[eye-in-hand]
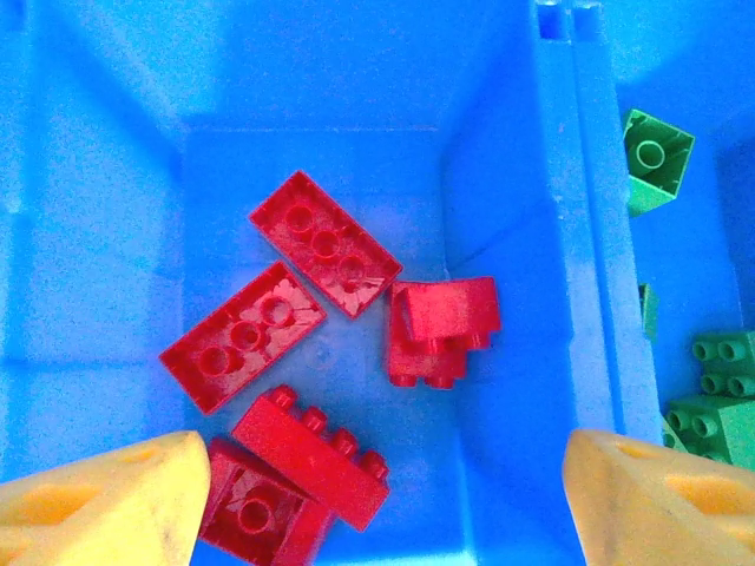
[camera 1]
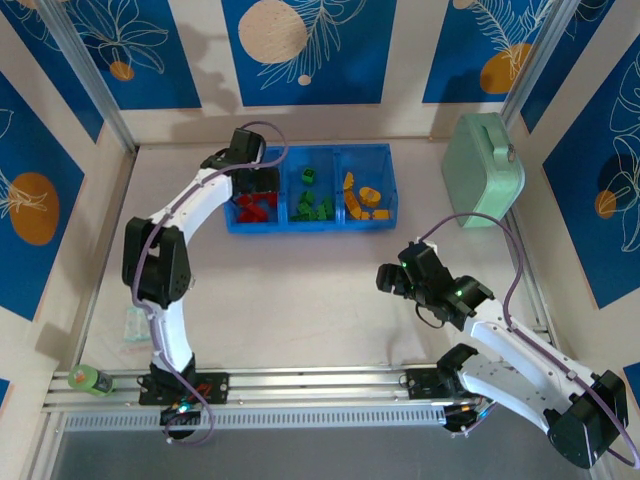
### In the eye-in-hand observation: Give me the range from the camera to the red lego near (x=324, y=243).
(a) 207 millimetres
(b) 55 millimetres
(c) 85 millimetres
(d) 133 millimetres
a

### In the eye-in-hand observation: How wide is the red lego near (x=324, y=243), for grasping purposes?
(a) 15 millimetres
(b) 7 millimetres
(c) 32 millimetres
c

